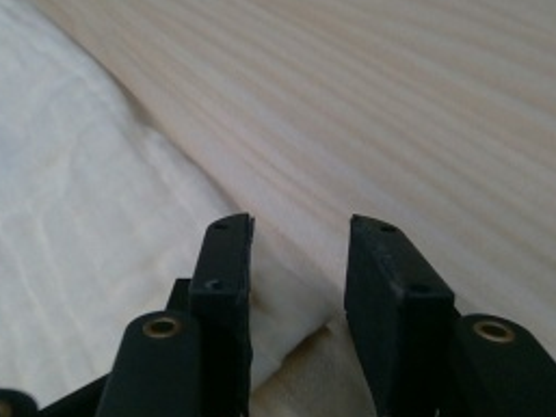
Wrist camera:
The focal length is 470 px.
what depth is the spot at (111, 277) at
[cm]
Approximately 12 centimetres
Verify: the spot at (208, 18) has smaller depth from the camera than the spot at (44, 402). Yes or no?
No
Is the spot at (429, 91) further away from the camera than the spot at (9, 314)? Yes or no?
Yes
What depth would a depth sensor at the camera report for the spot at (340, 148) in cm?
Approximately 14 centimetres
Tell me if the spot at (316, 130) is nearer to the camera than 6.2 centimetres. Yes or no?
No
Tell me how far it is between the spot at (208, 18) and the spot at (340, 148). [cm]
Approximately 8 centimetres
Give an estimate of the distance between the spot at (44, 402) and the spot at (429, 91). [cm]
Approximately 14 centimetres
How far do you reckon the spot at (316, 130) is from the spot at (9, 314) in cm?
Approximately 10 centimetres
